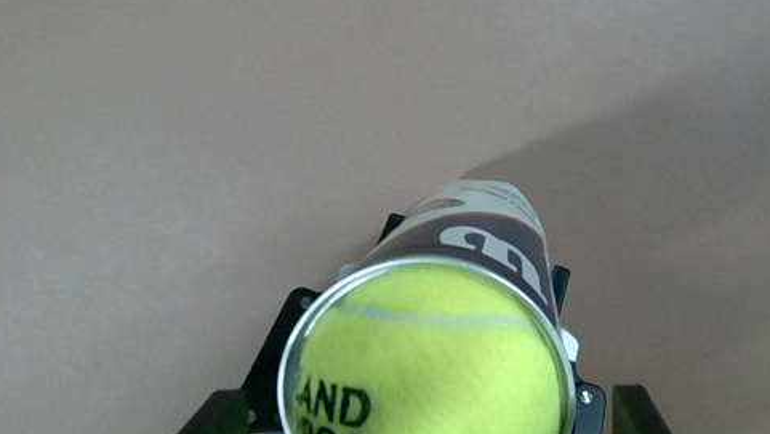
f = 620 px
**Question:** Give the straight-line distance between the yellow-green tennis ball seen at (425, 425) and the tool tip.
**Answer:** Something like 26 mm.

